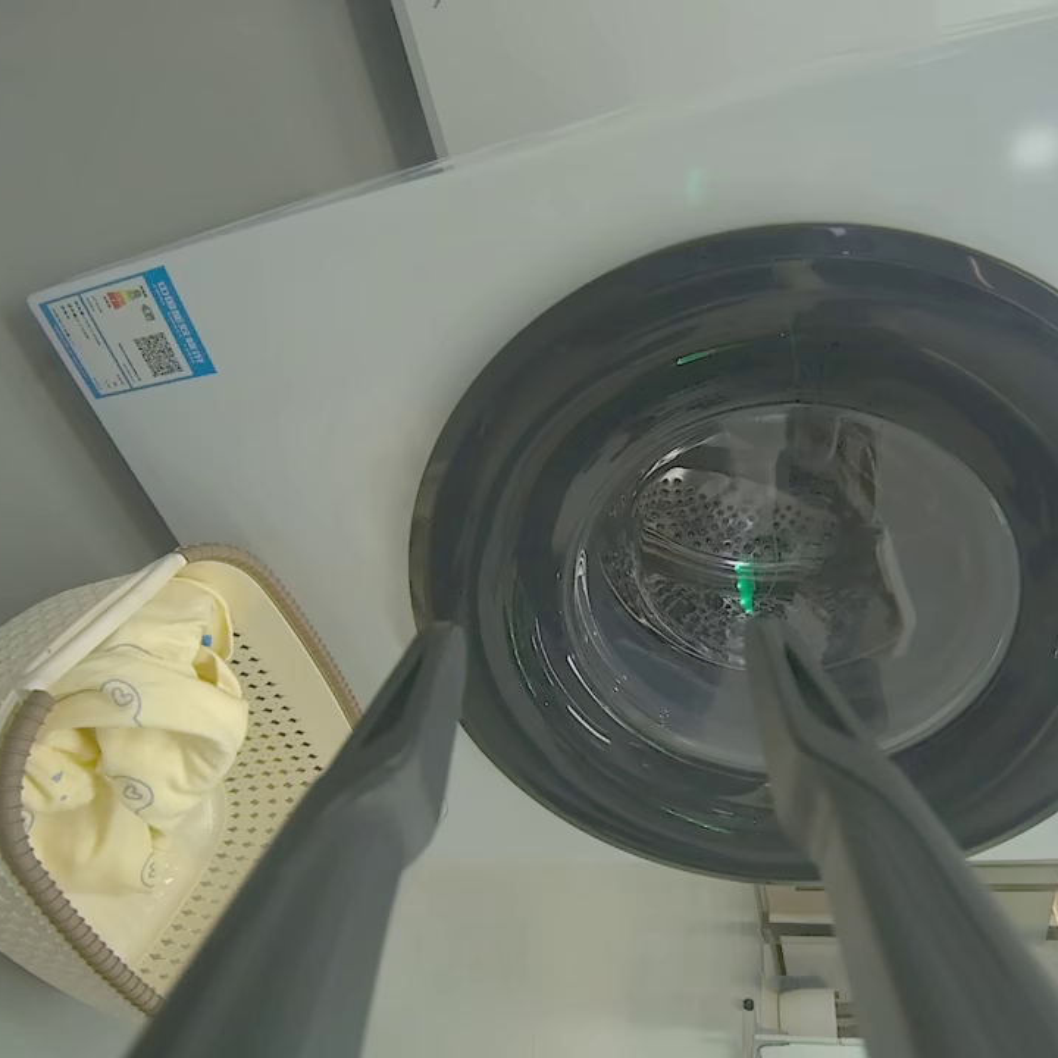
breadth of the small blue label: 6.3 cm.
